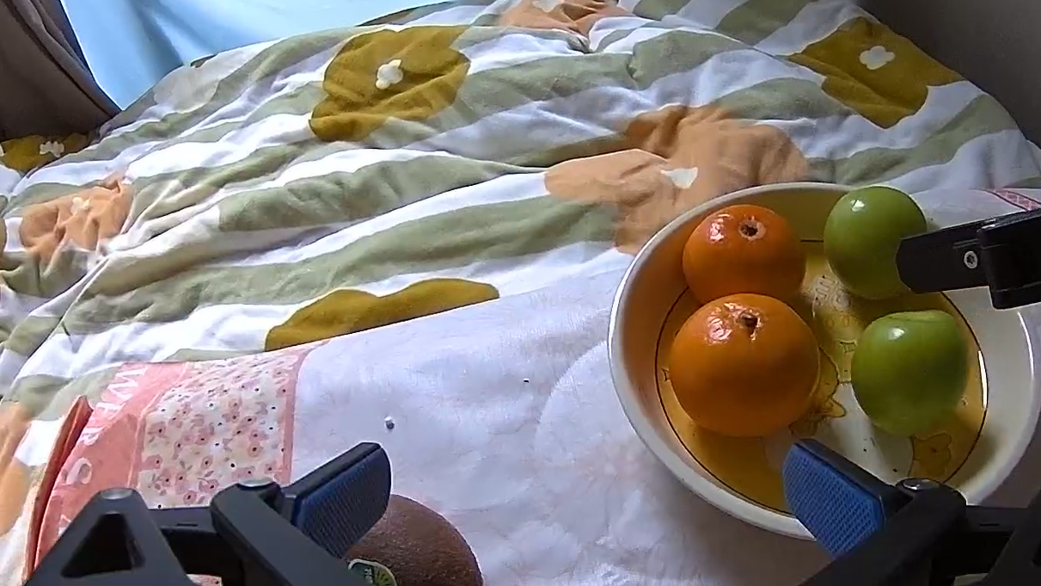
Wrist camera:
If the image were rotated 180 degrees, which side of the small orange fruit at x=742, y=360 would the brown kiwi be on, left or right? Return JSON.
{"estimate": "right"}
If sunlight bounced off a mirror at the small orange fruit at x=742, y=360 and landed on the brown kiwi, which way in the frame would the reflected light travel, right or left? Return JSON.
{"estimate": "left"}
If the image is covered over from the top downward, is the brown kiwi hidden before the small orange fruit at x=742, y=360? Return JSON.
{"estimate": "no"}
